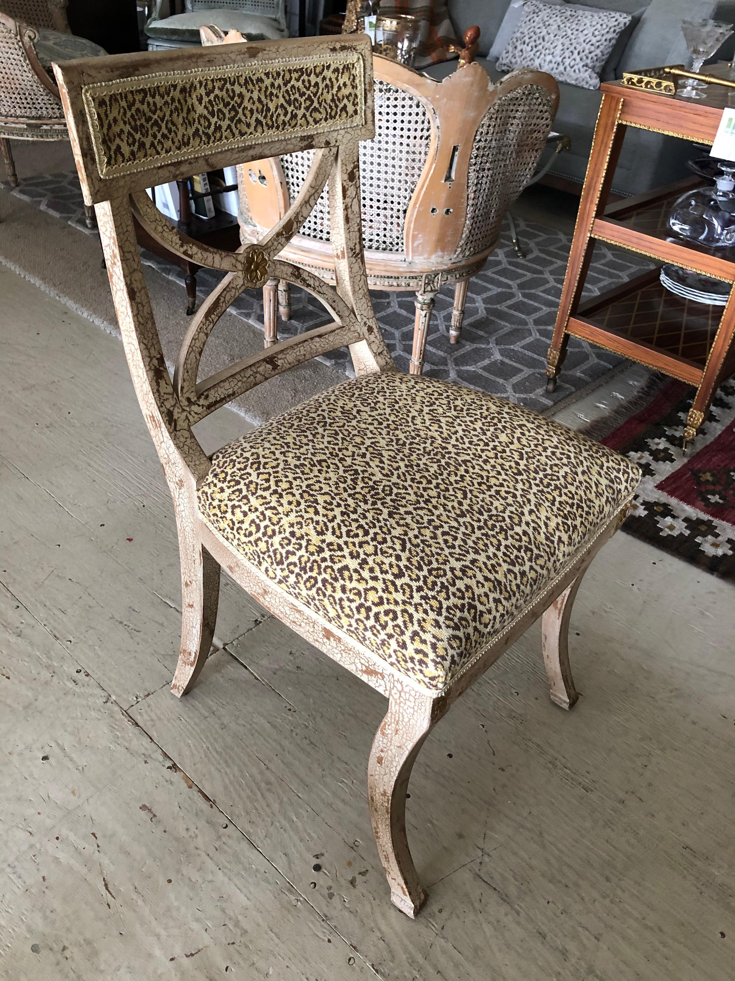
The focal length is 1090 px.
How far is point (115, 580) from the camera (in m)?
2.093
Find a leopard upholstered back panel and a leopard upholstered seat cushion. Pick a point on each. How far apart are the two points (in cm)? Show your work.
Leopard upholstered back panel: pixel (213, 106), depth ≈ 142.7 cm
Leopard upholstered seat cushion: pixel (414, 513), depth ≈ 145.1 cm
Offset across the image ≈ 59.5 cm
Depth offset = 145.1 − 142.7 = 2.4 cm
Distance = √(offset across the image² + depth offset²) = √(59.5² + 2.4²) = 59.5 cm
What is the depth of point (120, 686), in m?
1.880
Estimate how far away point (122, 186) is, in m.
1.365
